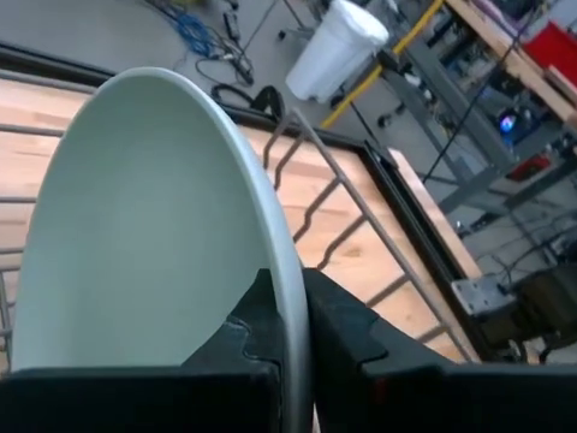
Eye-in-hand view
For this image, determine the depth of the pale plate @ [155, 229].
Answer:
0.155 m
What's the front-to-back distance from the spot at pixel [148, 172] to the spot at pixel [358, 119], relative to the camera?
Answer:
3.026 m
I want to know how far the spot at pixel [319, 375] is from the camera.
Answer:
0.078 m
Please report the distance between the lens and the spot at pixel [489, 325].
Answer:
0.573 m
